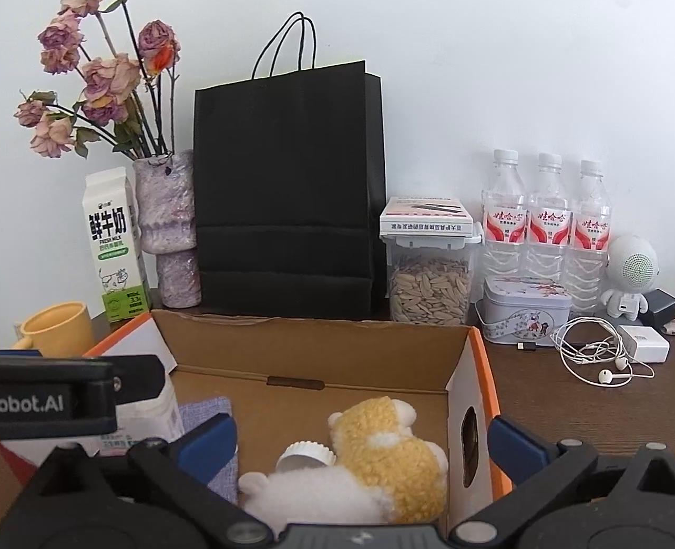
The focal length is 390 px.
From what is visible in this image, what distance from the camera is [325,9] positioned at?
1.640ft

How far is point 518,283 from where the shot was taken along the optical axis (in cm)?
45.3

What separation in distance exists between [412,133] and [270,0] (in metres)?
0.329

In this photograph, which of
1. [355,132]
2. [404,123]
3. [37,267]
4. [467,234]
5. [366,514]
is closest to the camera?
[366,514]

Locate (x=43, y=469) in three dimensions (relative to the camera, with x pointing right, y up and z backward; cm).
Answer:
(-6.9, -4.1, -6.2)

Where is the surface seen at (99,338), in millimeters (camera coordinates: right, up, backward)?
(-351, -82, -491)

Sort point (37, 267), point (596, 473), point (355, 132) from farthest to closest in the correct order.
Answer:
1. point (37, 267)
2. point (355, 132)
3. point (596, 473)

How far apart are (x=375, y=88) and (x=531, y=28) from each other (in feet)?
0.833

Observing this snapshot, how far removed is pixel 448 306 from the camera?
0.458 m

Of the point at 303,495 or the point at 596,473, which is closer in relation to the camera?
the point at 596,473

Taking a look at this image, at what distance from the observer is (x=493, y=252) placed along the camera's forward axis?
49.0cm

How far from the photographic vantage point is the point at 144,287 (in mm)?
571

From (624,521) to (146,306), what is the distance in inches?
24.98

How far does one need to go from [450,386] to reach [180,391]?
0.266 m

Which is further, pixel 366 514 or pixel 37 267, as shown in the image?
pixel 37 267

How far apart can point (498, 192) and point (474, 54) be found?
0.207 m

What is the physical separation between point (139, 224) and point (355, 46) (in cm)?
41.6

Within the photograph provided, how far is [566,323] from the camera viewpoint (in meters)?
0.413

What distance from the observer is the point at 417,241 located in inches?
16.98

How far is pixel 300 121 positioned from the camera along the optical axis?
1.494 feet

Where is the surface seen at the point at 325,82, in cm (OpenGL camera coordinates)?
(-1.7, 23.2, -43.0)

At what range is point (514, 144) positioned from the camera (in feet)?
1.595
